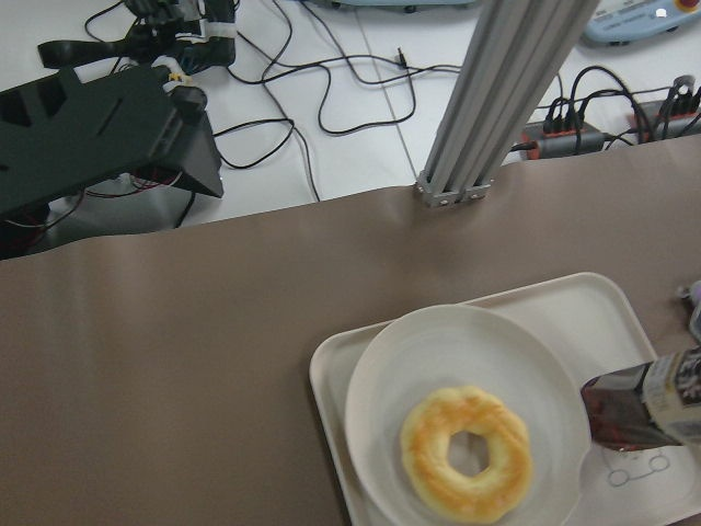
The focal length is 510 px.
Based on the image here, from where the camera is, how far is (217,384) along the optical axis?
16.72 inches

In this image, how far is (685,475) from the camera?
0.426 m

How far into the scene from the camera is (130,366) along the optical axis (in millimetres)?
426

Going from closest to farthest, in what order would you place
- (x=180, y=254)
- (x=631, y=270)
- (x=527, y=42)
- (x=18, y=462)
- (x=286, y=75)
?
(x=527, y=42) < (x=18, y=462) < (x=180, y=254) < (x=631, y=270) < (x=286, y=75)

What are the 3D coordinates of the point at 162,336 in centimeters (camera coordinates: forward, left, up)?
(43.9, 16.2, -6.1)

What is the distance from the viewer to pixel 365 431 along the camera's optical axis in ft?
1.346

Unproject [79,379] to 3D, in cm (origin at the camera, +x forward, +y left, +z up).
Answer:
(41.9, 22.3, -9.4)

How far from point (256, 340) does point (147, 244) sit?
0.458ft

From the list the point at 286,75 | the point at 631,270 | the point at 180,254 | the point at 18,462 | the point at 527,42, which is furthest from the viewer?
the point at 286,75

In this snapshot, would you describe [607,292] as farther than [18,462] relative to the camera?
Yes

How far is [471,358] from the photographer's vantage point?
451 mm

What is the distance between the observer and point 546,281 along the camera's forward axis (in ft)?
1.615

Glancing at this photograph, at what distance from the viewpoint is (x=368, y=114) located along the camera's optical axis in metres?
0.770

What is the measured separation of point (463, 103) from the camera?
410mm

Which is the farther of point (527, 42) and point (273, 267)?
point (273, 267)

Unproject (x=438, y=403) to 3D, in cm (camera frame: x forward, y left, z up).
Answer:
(41.4, -7.1, -11.2)

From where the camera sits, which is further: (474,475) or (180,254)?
(180,254)

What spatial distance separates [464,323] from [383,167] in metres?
0.336

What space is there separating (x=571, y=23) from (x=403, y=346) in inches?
10.89

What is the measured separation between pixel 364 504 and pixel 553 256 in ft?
0.970

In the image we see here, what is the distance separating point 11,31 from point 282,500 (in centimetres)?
81.1

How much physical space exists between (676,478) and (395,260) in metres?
0.301

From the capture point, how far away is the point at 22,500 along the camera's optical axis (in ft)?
1.248
